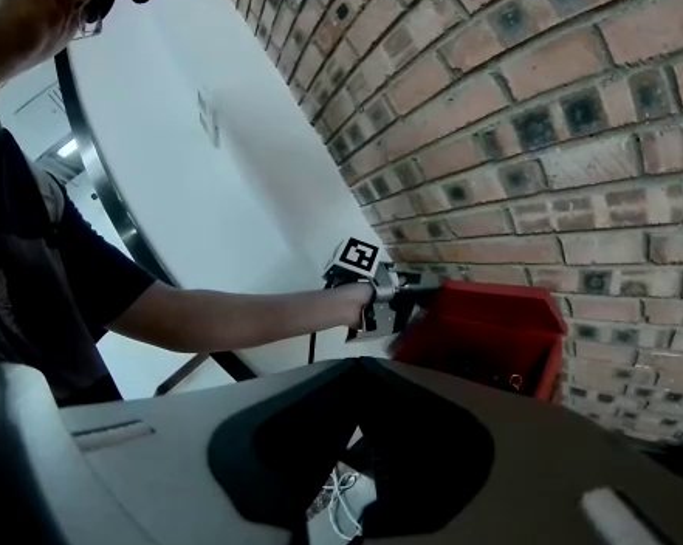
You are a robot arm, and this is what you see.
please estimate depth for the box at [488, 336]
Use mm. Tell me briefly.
Looks like 472 mm.
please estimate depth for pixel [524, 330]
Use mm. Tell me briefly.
Looks like 387 mm.
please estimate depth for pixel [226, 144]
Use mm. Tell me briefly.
Looks like 529 mm.
